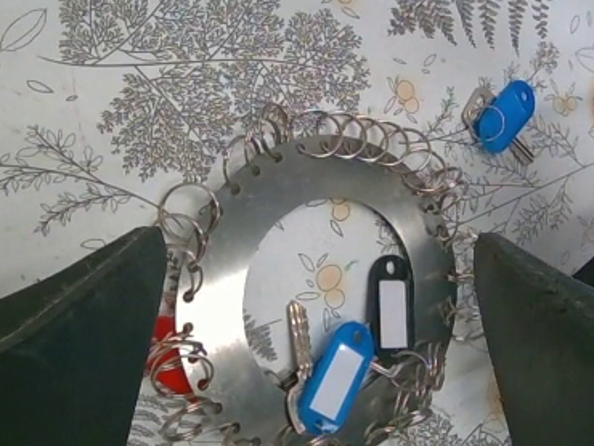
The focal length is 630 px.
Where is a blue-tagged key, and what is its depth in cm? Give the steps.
Location: (333, 387)
Edges: (311, 432), (362, 325)
Size in the image = √((362 - 311)² + (432 - 325)²) = 119 px
True size ≈ 4.8 cm
Distance from the camera = focal length × true size / size in the image = 630 × 4.8 / 119 = 25.4 cm
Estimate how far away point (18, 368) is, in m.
0.080
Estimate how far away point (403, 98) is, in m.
0.298
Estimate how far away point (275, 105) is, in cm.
26.6
